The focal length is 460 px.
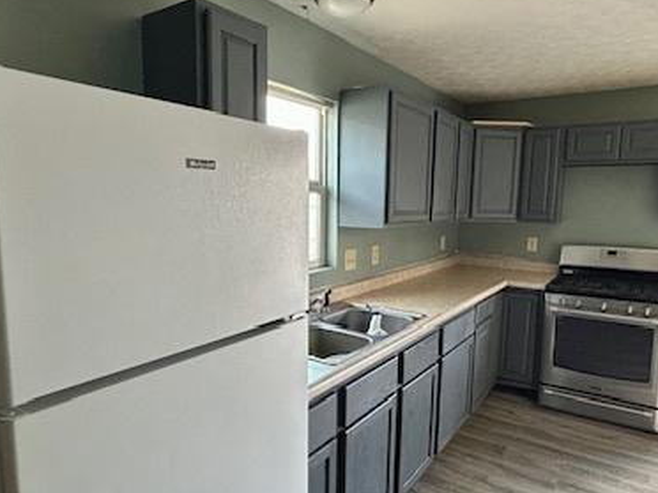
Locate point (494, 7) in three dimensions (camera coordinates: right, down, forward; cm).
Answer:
(76, -109, 207)

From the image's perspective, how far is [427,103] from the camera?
276cm

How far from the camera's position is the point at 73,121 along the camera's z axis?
26.8 inches

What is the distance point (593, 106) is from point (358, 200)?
2.30 m

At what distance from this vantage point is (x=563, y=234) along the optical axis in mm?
3657

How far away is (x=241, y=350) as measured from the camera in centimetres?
98

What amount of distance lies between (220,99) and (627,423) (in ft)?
10.4

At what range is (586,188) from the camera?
354 centimetres

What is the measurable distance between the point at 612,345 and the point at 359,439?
208 cm

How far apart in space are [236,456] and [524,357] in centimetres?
287

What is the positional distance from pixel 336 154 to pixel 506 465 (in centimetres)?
200

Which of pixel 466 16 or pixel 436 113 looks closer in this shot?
pixel 466 16

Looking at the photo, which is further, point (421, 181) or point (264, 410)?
point (421, 181)

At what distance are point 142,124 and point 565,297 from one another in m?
3.02

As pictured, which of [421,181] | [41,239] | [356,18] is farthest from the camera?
[421,181]

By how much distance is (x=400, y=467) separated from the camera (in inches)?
82.5

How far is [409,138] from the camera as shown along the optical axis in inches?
104

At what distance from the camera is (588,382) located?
118 inches

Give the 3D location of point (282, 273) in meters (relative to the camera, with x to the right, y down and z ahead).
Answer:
(-0.11, 0.06, 1.07)

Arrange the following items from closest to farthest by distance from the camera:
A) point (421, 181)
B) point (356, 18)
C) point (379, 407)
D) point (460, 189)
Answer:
point (379, 407) < point (356, 18) < point (421, 181) < point (460, 189)

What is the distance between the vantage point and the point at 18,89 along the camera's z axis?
628 millimetres

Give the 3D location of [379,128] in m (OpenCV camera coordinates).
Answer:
(0.28, -0.64, 2.46)

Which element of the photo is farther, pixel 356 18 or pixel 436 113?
pixel 436 113
